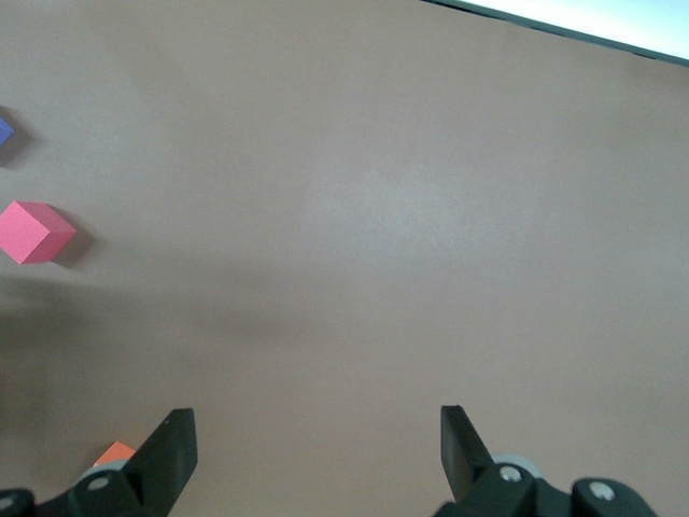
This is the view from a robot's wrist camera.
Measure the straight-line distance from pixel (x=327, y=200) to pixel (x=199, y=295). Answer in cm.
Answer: Just about 23.5 centimeters.
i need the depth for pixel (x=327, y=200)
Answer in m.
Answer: 0.610 meters or so.
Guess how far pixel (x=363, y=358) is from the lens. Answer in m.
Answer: 0.630 meters, roughly.
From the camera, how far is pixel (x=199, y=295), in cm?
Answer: I'd say 61.4 centimeters.
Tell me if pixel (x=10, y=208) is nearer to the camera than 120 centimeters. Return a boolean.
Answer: true
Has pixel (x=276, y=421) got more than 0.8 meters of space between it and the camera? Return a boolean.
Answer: false
